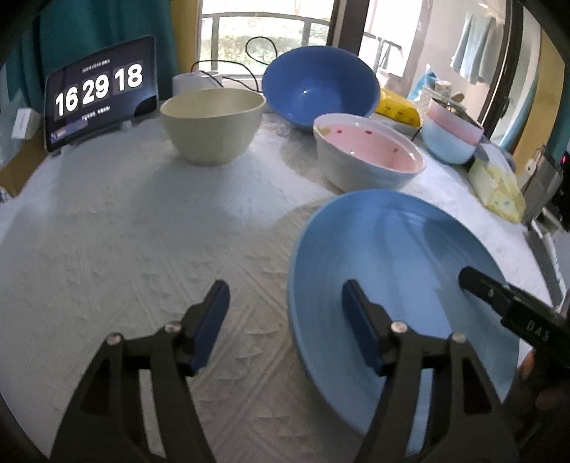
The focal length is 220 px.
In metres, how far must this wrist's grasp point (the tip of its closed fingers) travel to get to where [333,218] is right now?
0.057

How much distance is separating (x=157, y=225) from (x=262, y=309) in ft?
0.364

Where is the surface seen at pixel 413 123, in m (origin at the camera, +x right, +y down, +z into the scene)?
(0.271, -0.222, 0.355)

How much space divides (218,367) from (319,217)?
0.359 ft

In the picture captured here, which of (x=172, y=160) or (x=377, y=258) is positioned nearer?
(x=377, y=258)

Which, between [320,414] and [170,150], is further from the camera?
[170,150]

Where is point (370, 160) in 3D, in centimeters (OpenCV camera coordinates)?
(10.6, -8.6, 24.2)

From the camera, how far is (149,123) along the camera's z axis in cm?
28.9

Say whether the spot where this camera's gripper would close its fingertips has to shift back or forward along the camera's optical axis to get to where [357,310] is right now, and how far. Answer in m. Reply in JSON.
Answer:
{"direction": "back", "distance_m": 0.038}

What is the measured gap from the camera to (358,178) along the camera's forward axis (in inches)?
6.88

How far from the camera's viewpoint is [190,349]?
0.068 meters

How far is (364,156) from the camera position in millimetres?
242

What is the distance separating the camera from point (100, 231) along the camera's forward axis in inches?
5.75

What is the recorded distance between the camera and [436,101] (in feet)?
0.940

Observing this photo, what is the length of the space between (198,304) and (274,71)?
1.042ft

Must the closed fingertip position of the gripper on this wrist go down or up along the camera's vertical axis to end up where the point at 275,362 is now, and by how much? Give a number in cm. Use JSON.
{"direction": "down", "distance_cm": 4.1}

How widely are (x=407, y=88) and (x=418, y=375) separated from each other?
2.466m

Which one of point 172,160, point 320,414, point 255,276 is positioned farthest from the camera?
point 172,160

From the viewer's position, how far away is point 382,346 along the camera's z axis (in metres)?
0.068

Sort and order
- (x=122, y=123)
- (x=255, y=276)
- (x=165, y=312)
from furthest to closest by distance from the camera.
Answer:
1. (x=122, y=123)
2. (x=255, y=276)
3. (x=165, y=312)

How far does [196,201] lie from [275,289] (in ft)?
0.353

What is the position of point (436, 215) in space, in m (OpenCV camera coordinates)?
(0.141, -0.014, 0.166)

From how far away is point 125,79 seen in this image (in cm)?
23.8

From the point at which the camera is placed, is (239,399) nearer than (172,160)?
Yes

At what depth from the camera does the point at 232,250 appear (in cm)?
15.7

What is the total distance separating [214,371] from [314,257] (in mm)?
90

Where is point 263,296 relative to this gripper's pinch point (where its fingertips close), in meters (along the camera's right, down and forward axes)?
(-0.012, 0.008, 0.007)
